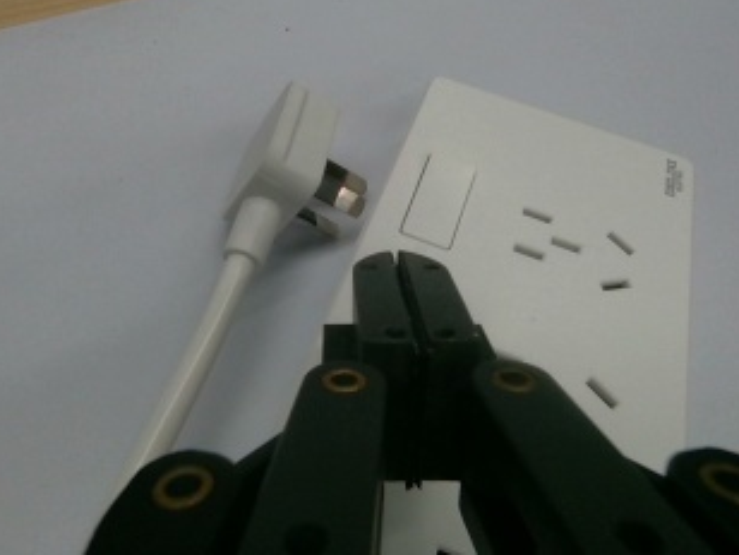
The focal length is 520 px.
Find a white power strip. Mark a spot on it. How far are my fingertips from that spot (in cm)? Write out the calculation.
Where the fingertips would meet: at (385, 301), depth ≈ 11.4 cm
White power strip: at (526, 198), depth ≈ 14.5 cm
Ahead = object depth − fingertip depth = 14.5 − 11.4 = 3.1 cm
Right of the fingertips ≈ 4.2 cm
Down from the fingertips ≈ -2.7 cm
Total distance = √(ahead² + right² + down²) = √(3.1² + 4.2² + (-2.7)²) = 5.9 cm
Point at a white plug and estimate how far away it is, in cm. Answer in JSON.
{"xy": [289, 176], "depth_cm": 13.2}
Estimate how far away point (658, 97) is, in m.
0.208
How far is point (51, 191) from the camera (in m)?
0.162
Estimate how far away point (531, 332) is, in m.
0.124
